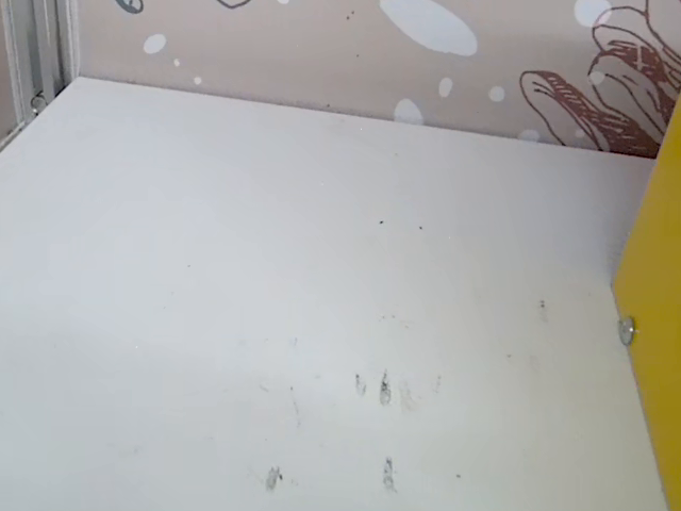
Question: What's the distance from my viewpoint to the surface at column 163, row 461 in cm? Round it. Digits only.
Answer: 26

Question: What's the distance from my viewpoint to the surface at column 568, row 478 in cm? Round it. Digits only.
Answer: 28

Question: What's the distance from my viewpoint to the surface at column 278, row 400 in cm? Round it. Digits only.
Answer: 29

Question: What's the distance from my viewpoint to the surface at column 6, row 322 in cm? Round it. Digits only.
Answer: 29

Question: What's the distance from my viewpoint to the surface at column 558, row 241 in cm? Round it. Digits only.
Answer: 39

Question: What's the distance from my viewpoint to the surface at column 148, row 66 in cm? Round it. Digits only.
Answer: 52

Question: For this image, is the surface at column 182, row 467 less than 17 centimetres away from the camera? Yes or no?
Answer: No

